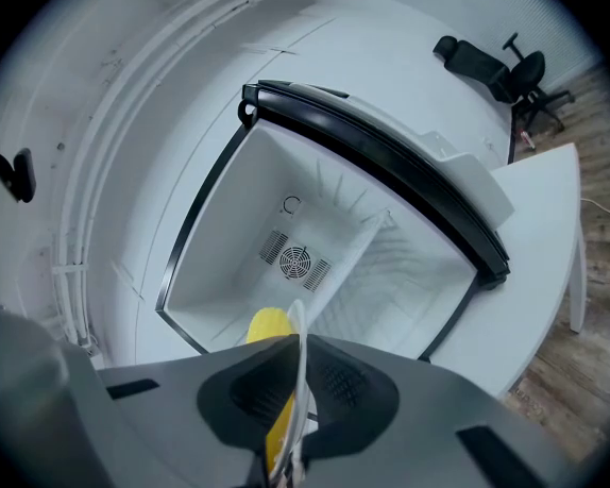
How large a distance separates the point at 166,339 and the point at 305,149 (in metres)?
1.623

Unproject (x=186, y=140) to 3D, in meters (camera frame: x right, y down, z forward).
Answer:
(-0.873, -0.781, 0.927)

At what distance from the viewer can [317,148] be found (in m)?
0.199

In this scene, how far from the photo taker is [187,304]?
270mm

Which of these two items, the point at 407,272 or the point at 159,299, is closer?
the point at 159,299

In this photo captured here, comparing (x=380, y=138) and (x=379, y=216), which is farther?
(x=379, y=216)

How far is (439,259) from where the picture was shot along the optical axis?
0.227 metres

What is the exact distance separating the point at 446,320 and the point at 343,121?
1.019 feet

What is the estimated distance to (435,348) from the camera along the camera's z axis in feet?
0.619

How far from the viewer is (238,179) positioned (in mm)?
242

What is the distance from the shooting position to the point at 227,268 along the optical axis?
1.249 feet

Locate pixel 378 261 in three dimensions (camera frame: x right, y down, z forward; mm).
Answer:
(190, 42, 391)

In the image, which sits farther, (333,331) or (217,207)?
(333,331)

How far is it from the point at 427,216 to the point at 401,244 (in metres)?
0.134

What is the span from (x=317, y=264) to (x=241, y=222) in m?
0.207

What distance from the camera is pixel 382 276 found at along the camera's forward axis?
39.1cm

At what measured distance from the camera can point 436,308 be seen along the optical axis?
0.213m

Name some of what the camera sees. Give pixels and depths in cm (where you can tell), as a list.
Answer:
- round fan grille (297, 261): 40.7 cm
- corn (269, 327)
